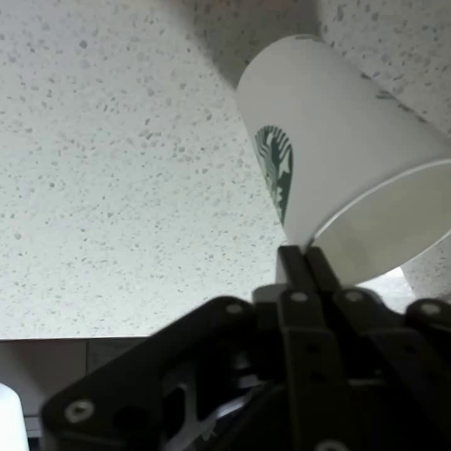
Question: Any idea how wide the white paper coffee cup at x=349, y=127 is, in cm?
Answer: 6.4cm

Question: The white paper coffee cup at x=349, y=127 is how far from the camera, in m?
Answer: 0.158m

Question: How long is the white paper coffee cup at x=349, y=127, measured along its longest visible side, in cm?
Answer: 11.0cm

